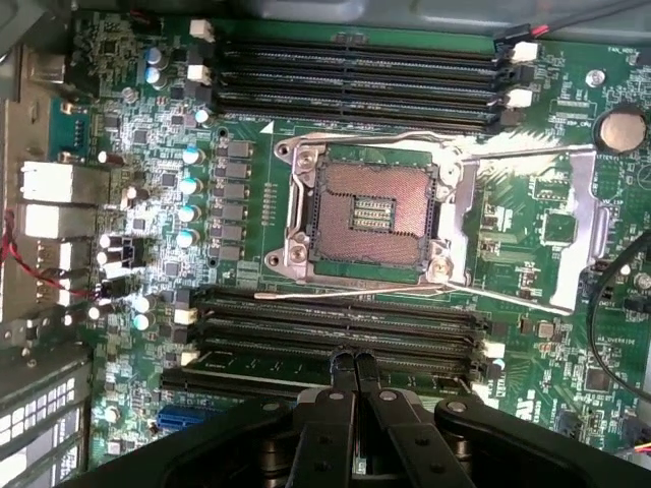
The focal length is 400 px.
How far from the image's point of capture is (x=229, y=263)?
0.21 meters

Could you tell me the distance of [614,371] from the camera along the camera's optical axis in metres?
0.20

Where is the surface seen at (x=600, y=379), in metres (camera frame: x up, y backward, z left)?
(-0.065, -0.197, -0.138)

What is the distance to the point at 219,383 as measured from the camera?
7.86 inches

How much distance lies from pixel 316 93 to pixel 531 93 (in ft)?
0.32

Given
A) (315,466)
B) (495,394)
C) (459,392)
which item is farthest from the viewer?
(495,394)

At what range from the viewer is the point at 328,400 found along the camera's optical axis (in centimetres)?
10.8

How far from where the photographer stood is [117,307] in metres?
0.21

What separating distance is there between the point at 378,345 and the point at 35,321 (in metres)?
0.17

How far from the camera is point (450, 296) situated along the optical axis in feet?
0.65

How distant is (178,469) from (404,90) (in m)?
0.18

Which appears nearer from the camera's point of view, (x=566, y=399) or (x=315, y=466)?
(x=315, y=466)

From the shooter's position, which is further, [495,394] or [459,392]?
[495,394]

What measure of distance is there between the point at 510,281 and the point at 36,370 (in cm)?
23.2

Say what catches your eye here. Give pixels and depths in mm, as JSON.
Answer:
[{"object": "bare CPU socket", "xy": [370, 214], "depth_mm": 199}]

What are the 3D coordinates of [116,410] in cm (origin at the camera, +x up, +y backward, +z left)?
(-8.8, -21.6, 11.3)

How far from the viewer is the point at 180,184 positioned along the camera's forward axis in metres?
0.20

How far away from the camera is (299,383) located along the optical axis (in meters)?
0.18
